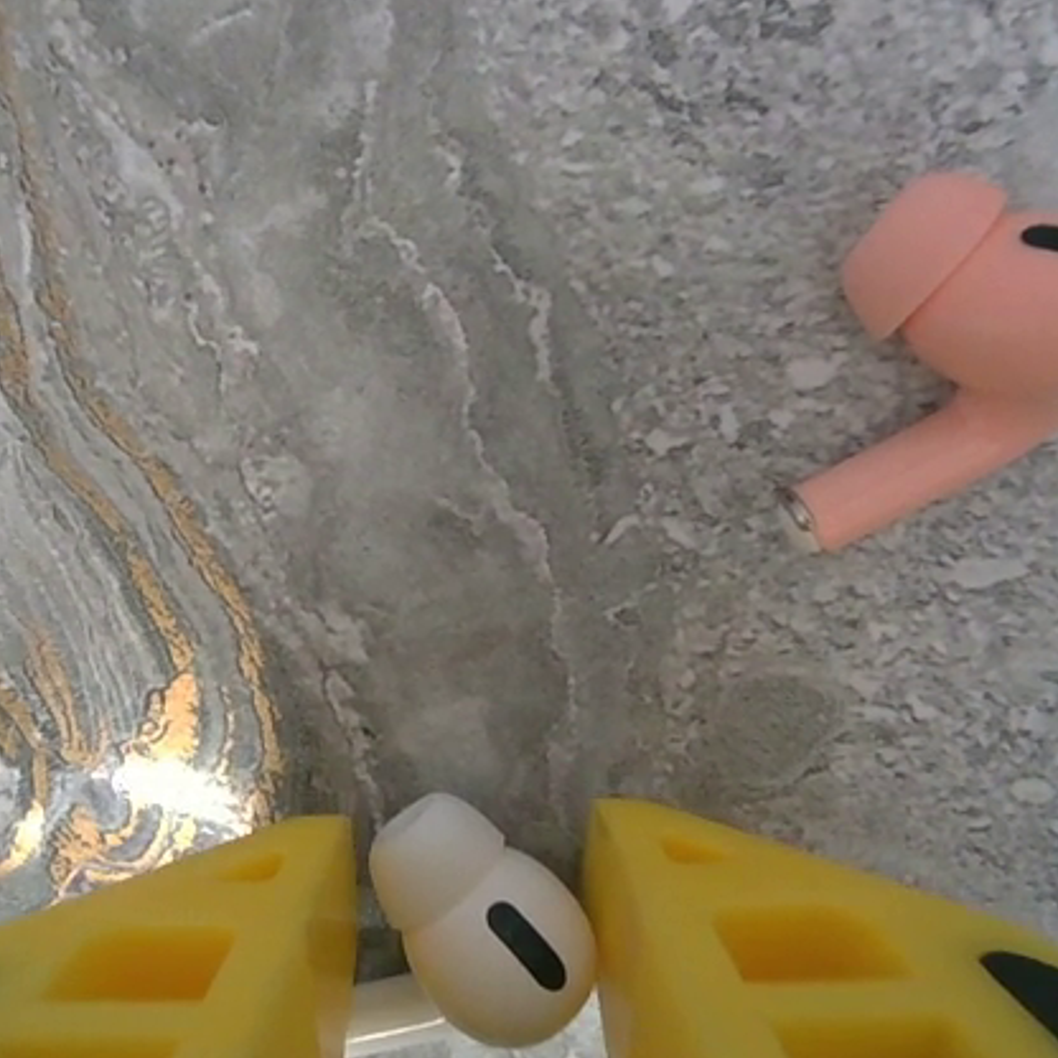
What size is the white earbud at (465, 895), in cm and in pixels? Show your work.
True size ≈ 2.3 cm
Opposite edges: (407, 807), (556, 1031)
Apparent size = √((556 - 407)² + (1031 - 807)²) = 269 px
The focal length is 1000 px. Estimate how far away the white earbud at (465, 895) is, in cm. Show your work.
Depth = focal length · true size / apparent size = 1000 · 2.3 / 269 = 8.6 cm
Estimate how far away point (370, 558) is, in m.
0.093
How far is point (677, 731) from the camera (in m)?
0.091
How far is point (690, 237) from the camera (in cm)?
8.4
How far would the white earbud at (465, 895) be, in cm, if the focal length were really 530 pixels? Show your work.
Depth = focal length · true size / apparent size = 530 · 2.3 / 269 = 4.5 cm
